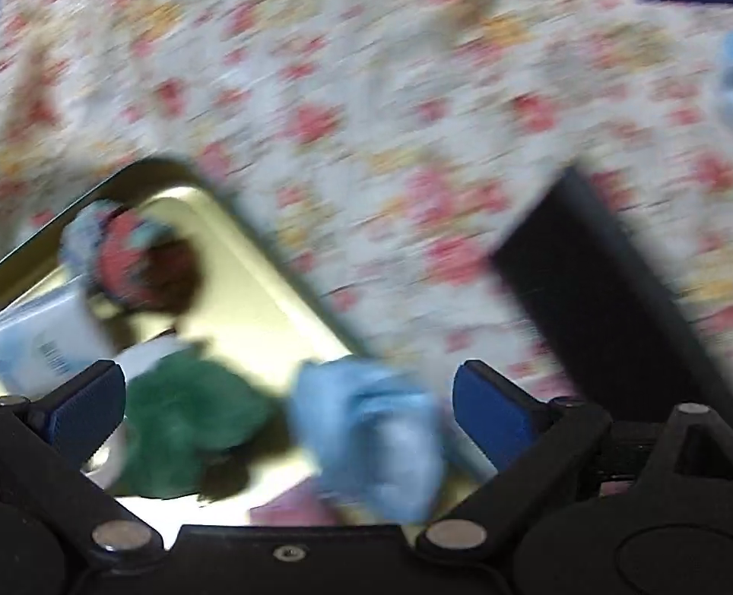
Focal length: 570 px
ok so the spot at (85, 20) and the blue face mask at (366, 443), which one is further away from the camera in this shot The spot at (85, 20).
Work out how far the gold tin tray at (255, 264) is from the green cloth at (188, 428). About 11.2 centimeters.
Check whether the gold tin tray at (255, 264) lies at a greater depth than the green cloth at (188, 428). Yep.
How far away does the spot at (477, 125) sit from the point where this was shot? About 26.3 centimeters.
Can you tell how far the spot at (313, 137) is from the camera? About 27.7 centimeters.
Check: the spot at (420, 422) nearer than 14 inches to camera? Yep.
